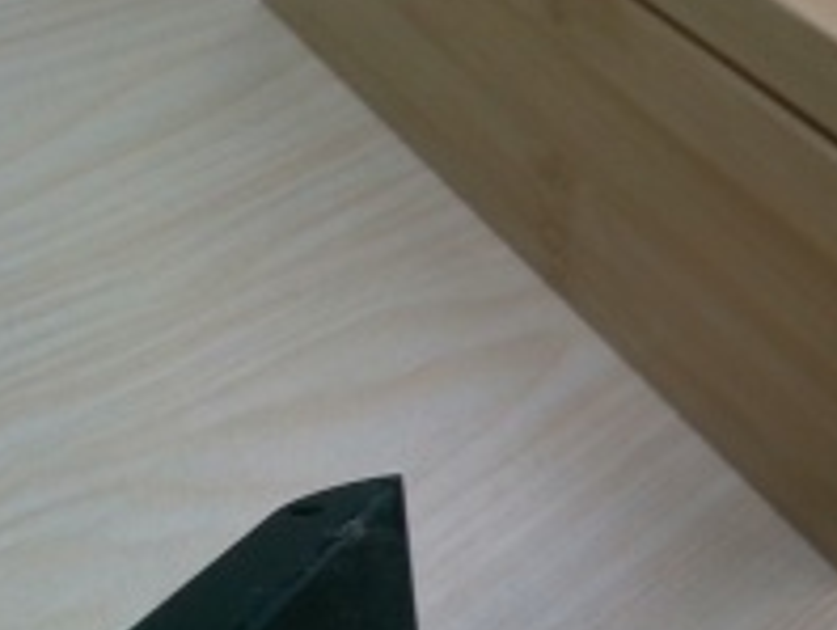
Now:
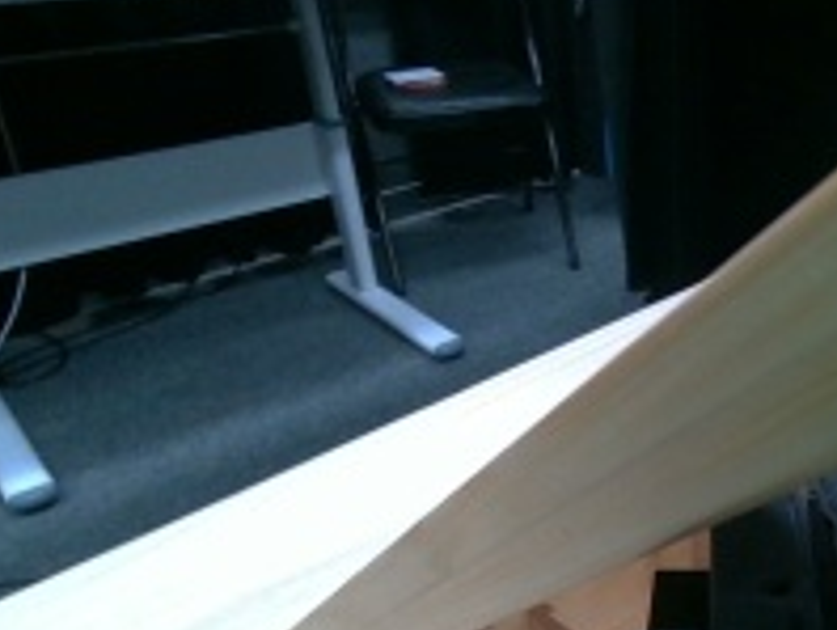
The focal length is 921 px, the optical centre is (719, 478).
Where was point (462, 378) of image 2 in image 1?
out of view
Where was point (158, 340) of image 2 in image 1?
out of view
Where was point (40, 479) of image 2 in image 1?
out of view
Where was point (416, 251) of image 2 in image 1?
out of view
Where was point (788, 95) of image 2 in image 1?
out of view
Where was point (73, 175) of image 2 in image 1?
out of view
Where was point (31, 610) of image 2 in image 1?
out of view
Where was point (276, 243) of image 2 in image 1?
out of view
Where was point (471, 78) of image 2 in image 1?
out of view
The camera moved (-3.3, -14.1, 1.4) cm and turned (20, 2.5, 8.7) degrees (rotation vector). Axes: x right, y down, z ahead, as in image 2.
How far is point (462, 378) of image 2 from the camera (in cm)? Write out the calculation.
Same point in image 1: out of view, so can't triangulate
Depth by eye ≈ 184.7 cm
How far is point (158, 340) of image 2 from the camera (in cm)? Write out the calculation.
Same point in image 1: out of view, so can't triangulate
Depth by eye ≈ 196.4 cm
